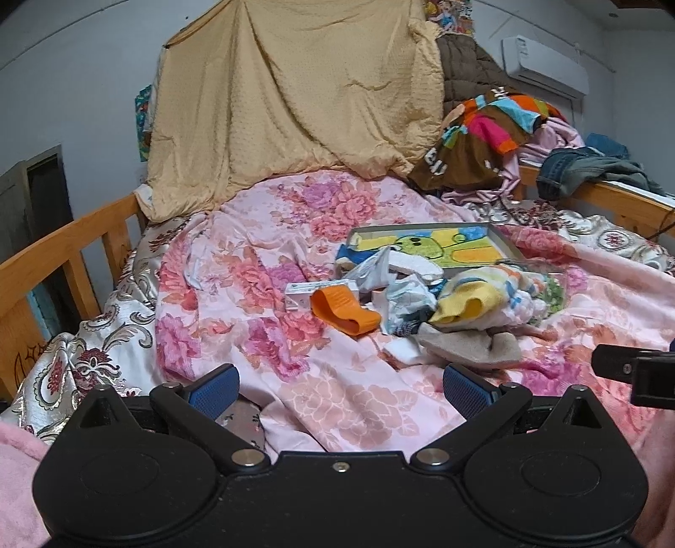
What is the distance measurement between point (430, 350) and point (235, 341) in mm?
206

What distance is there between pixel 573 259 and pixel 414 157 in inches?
26.74

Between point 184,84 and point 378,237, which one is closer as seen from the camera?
point 378,237

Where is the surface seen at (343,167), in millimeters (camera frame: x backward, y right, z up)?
(-1030, 6, 426)

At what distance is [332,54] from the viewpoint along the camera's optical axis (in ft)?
3.627

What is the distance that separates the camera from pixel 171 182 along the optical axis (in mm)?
955

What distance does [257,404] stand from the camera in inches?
11.33

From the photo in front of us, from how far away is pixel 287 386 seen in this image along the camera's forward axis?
28.9 cm

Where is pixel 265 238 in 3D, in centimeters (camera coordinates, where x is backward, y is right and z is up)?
(-76.4, -19.0, 13.0)

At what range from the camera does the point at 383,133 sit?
112.6 centimetres

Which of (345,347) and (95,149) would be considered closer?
(345,347)

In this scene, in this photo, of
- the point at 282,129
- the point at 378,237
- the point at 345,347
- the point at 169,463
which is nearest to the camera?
the point at 169,463

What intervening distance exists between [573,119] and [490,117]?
176.9 cm

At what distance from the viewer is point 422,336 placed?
338 millimetres

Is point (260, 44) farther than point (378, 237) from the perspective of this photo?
Yes

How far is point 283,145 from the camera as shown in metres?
1.015

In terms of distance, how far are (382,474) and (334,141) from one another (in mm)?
1148

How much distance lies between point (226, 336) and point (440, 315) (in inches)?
9.68

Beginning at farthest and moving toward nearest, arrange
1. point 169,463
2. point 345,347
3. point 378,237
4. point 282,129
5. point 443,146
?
point 282,129 → point 443,146 → point 378,237 → point 345,347 → point 169,463

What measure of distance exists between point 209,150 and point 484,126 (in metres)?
0.963

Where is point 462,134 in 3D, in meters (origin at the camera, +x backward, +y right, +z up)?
(-0.857, 0.380, 0.493)

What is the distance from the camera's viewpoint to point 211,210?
0.921 meters

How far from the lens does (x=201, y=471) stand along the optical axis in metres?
0.051
